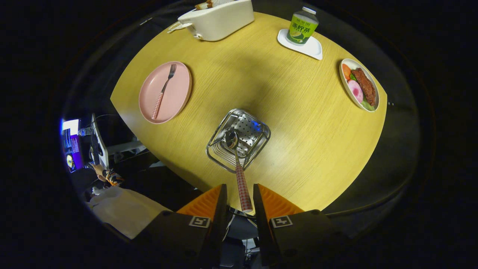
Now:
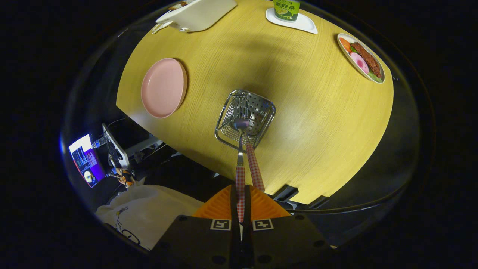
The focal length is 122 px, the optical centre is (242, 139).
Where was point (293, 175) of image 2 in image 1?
hidden
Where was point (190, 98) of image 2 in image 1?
[186, 110]
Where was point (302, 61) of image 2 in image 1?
[300, 89]
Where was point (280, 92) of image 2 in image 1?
[274, 118]
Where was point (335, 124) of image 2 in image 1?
[322, 152]
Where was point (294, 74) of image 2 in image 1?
[290, 101]
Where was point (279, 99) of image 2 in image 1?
[272, 124]
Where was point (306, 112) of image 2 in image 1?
[296, 139]
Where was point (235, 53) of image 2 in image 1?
[239, 72]
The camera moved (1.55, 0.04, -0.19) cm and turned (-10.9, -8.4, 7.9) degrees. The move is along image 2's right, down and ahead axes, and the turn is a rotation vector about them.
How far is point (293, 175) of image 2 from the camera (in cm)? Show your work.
Same point in image 1: hidden, so can't triangulate
Depth ≈ 31.1 cm
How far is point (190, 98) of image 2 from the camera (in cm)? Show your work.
Same point in image 1: (186, 110)
Lens distortion: too large to triangulate
Depth ≈ 28.4 cm
